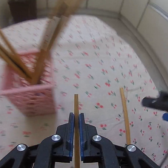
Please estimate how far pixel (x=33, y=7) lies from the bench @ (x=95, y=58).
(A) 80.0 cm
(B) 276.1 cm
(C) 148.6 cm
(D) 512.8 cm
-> (A) 80.0 cm
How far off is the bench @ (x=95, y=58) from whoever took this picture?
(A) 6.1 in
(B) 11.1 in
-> (B) 11.1 in
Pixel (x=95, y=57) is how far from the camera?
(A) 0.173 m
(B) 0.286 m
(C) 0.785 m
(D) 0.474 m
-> (B) 0.286 m
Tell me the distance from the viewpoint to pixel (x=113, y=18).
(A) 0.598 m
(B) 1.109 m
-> (B) 1.109 m
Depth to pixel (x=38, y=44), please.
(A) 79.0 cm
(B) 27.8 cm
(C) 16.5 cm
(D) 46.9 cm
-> (B) 27.8 cm
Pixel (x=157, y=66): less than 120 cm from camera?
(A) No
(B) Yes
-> (B) Yes
